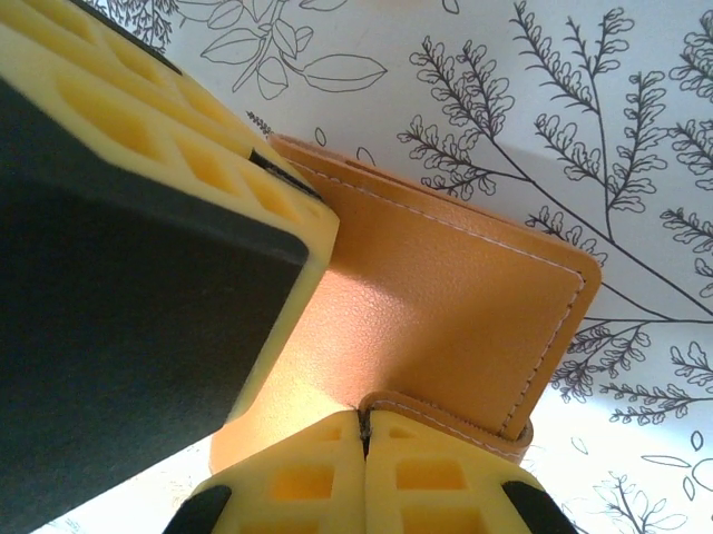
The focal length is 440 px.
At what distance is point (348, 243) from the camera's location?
9.0cm

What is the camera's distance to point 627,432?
0.101 metres

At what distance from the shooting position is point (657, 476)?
0.101 m

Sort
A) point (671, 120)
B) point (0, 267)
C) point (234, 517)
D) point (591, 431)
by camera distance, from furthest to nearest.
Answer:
point (591, 431), point (671, 120), point (234, 517), point (0, 267)

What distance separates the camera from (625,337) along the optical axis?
95mm

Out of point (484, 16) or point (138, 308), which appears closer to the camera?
point (138, 308)

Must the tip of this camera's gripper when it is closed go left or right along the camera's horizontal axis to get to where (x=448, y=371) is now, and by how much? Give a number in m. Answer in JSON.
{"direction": "right", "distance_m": 0.017}

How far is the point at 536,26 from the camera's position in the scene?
8.5 cm

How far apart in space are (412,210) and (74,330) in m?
0.061

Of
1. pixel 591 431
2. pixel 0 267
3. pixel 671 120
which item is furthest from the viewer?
pixel 591 431

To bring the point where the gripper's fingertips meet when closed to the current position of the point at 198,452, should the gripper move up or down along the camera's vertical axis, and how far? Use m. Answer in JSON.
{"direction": "down", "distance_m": 0.032}

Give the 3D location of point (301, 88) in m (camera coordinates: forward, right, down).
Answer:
(0.106, -0.014, -0.043)

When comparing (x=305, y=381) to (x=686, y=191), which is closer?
(x=686, y=191)

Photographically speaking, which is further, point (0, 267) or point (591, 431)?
point (591, 431)

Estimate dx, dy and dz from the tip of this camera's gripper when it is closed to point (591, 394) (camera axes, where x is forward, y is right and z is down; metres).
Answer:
(0.008, 0.053, -0.006)

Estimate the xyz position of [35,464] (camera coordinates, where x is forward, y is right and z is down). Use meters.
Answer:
(0.045, -0.034, 0.021)

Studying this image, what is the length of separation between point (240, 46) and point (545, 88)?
0.073 m

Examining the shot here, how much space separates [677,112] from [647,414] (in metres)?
0.065

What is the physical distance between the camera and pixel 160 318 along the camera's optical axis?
4.3 cm

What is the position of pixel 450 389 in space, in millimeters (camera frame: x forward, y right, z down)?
(89, 19, 25)

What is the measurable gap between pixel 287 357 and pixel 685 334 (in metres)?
0.088

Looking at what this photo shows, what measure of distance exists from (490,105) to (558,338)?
0.164ft

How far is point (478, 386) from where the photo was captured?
0.087m

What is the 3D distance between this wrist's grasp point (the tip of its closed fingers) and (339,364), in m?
0.016

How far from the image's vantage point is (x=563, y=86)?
0.086m

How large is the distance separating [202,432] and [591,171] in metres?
0.087

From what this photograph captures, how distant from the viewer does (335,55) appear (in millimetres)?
100
